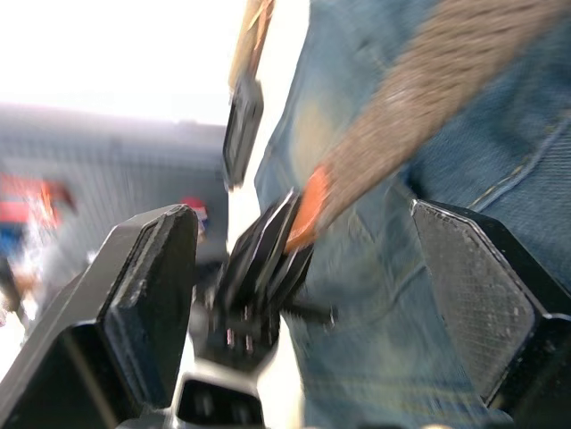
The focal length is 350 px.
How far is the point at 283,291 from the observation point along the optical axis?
0.17m

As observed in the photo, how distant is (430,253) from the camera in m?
0.10

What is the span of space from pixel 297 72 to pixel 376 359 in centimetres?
32.5

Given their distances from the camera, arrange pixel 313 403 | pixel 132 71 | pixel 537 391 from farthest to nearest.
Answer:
pixel 132 71 → pixel 313 403 → pixel 537 391

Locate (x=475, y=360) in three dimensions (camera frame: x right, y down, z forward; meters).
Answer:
(0.040, 0.031, 0.073)

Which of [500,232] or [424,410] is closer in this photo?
[500,232]

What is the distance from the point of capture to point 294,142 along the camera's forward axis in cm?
40.3

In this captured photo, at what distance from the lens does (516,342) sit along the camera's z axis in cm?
6.2

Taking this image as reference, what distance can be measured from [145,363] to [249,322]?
114 millimetres

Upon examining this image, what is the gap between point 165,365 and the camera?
0.07 metres

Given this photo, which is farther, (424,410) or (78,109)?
(78,109)

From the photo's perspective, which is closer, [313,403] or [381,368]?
[381,368]

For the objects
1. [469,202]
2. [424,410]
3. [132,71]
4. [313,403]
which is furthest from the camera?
[132,71]

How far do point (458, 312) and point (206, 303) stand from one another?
129 millimetres

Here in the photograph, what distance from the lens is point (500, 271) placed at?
0.212 ft

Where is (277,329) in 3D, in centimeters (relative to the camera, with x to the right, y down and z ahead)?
(-0.5, 6.3, 18.9)

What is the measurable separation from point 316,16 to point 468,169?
28.3 centimetres

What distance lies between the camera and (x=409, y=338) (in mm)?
185

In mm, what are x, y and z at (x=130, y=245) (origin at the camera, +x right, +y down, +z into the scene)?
(-31, 7, 69)

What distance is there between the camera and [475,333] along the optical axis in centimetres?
7.2

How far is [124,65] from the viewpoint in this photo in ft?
2.41

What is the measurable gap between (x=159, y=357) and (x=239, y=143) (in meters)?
0.59

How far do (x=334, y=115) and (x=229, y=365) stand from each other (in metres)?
0.21
